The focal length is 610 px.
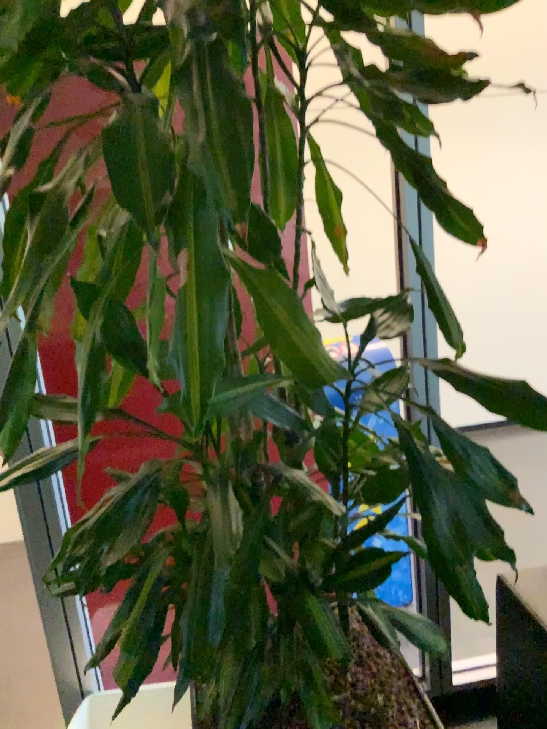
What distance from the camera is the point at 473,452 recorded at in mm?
825

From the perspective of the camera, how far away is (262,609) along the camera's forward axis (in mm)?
875

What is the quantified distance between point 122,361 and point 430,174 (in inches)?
24.0

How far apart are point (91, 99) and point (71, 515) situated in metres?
1.05

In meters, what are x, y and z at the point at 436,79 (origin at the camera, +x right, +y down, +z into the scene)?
(0.18, -0.31, 0.68)

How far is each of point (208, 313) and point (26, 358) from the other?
0.25 metres

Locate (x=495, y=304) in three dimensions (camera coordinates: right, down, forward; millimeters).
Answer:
(1476, -342, 4027)

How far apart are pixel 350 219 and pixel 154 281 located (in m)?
3.25

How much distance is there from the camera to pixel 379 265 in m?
3.96

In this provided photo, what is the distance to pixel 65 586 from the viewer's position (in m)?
0.77

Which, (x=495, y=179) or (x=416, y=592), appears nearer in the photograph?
(x=416, y=592)

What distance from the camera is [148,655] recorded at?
810mm

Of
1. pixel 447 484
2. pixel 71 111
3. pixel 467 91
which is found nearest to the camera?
pixel 467 91

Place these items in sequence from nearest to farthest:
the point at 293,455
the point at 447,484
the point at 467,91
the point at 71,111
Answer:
the point at 467,91, the point at 447,484, the point at 293,455, the point at 71,111

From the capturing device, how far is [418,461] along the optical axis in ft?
2.53

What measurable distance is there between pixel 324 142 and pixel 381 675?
3.05m

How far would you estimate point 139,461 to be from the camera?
1276 mm

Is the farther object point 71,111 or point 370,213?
point 370,213

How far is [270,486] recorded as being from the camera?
0.95 metres

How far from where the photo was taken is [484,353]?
415cm

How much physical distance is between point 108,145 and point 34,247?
8.7 inches

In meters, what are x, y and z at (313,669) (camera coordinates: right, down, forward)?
(0.06, 0.43, 0.84)

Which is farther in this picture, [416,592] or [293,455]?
[416,592]
